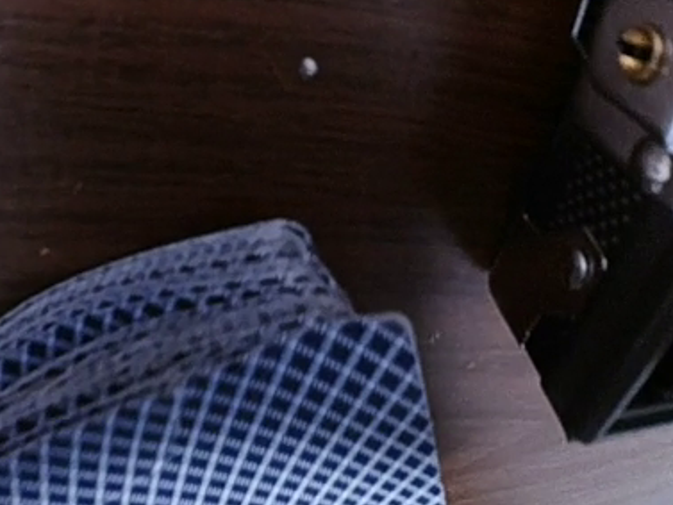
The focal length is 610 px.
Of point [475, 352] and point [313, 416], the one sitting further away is point [475, 352].
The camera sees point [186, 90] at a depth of 6.5 centimetres.
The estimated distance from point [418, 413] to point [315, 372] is 1.7 centimetres.
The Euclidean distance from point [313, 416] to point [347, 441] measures 0.7 centimetres.
